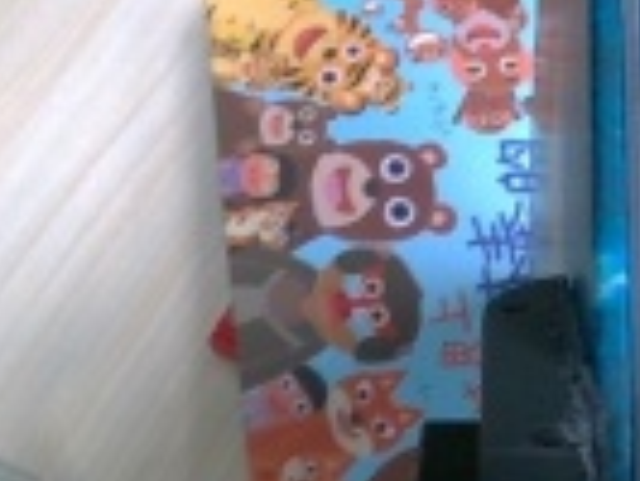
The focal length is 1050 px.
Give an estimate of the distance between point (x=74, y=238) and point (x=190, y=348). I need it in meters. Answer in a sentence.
The estimated distance from point (x=190, y=348) to point (x=74, y=238) is 0.063 m.
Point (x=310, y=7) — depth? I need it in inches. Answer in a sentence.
From the viewpoint of this photo, point (x=310, y=7) is 17.0 in away.
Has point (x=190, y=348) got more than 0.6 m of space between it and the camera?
no
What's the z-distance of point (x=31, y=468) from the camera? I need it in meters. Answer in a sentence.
Point (x=31, y=468) appears at a camera distance of 0.395 m.
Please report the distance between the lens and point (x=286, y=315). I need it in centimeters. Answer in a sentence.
Relative to the camera, point (x=286, y=315) sits at a depth of 38.1 cm.
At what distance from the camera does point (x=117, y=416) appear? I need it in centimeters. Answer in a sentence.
From the viewpoint of this photo, point (x=117, y=416) is 40.2 cm away.
